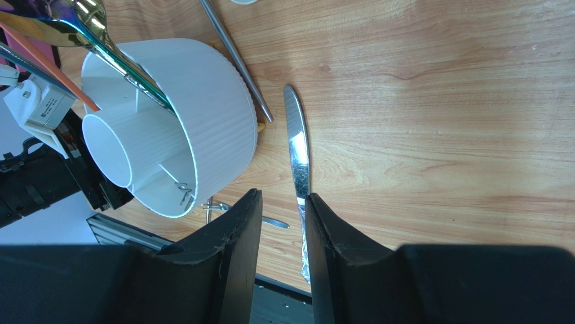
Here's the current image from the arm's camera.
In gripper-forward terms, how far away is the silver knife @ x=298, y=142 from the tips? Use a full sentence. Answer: The forward distance from the fingertips along the gripper's axis to the silver knife @ x=298, y=142 is 10.0 centimeters.
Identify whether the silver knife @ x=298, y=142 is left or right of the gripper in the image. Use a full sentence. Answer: From the hand's current position, the silver knife @ x=298, y=142 is to the right.
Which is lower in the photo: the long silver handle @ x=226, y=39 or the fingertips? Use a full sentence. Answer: The fingertips are lower in the photo.
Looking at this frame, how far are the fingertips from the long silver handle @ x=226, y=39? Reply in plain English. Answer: Straight-line range from the fingertips to the long silver handle @ x=226, y=39: 17.3 centimeters.
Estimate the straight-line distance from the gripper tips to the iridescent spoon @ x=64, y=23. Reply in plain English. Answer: Straight-line range from the fingertips to the iridescent spoon @ x=64, y=23: 15.2 centimeters.
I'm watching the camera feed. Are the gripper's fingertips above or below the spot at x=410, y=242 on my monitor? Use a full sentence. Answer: In the shot, the gripper's fingertips are above the spot at x=410, y=242.
